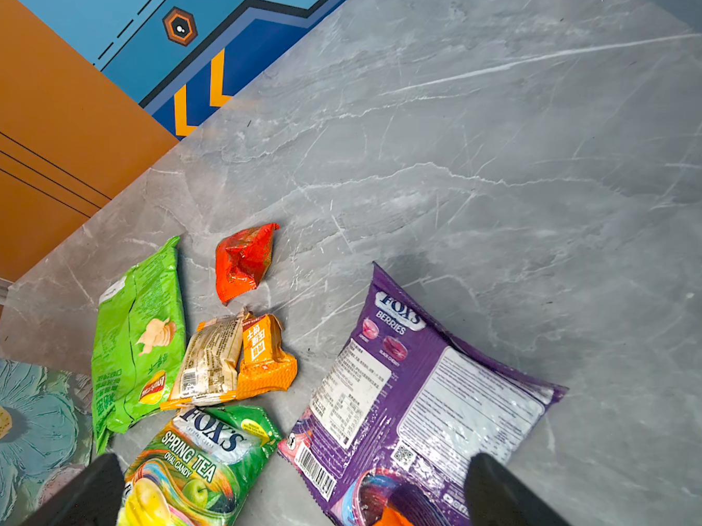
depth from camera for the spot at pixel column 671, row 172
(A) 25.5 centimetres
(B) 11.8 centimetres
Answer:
(A)
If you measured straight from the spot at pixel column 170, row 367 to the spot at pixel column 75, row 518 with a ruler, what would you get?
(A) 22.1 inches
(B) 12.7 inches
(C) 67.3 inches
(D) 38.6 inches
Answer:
(B)
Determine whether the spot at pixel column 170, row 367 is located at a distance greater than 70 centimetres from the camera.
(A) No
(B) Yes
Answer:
(A)
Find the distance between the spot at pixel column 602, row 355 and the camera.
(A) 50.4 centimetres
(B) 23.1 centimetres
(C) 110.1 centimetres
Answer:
(B)
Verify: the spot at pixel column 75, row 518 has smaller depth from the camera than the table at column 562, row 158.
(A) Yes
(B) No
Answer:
(A)
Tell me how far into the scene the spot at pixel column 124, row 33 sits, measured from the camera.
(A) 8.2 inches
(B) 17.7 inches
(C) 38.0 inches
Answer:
(B)
